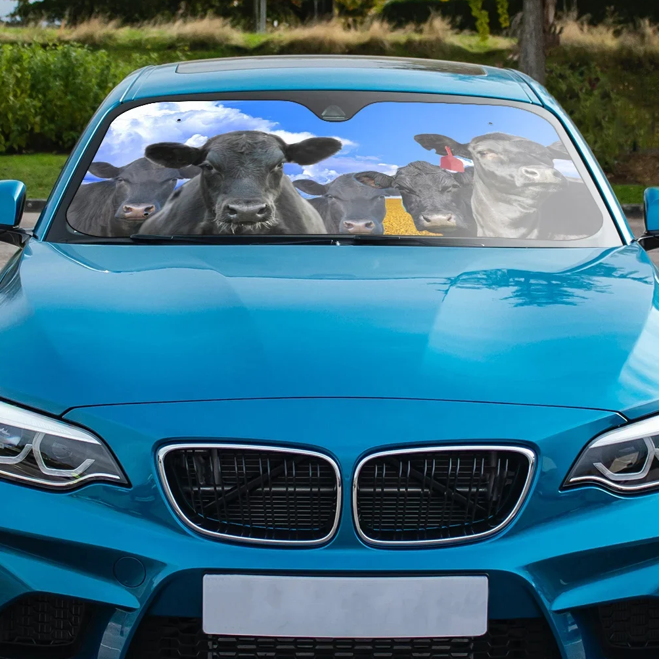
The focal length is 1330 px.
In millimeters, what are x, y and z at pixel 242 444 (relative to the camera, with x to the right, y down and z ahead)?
(-168, 223, 2580)

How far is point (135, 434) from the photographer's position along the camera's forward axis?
2611 millimetres

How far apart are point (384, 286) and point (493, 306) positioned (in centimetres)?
29

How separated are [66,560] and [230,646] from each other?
364mm

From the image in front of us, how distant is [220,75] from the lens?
4.47 m

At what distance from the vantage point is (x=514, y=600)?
2.55m

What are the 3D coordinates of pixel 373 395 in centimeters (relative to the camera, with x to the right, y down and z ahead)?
(9, 13, 266)

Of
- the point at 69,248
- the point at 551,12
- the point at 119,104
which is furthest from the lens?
the point at 551,12

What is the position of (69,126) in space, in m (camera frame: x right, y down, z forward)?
(-4.19, -3.27, 21.58)

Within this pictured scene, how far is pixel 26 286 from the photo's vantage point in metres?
3.30

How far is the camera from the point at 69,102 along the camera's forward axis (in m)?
21.5

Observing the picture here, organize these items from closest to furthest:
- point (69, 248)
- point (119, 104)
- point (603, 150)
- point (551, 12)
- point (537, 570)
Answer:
point (537, 570) < point (69, 248) < point (119, 104) < point (603, 150) < point (551, 12)

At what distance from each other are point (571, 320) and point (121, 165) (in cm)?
166

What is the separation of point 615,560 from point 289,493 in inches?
25.5

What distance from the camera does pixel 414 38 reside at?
99.1 feet

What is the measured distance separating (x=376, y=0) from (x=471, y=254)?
865 inches

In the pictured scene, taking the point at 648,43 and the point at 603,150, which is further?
the point at 648,43

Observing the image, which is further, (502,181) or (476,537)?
(502,181)

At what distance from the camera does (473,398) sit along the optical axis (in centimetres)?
266

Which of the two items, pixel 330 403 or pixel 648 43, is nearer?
pixel 330 403

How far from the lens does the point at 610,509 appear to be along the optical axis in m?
2.60

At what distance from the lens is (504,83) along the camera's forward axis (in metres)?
4.57

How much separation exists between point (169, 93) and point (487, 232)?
1208 mm
